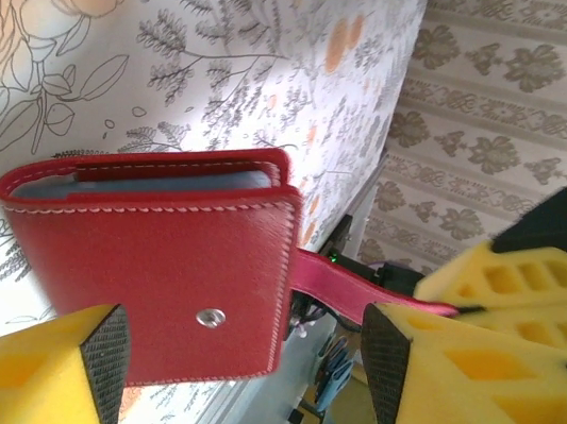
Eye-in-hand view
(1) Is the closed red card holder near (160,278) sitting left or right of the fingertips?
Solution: left
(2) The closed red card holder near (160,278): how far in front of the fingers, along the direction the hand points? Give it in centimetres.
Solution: 2.5 centimetres
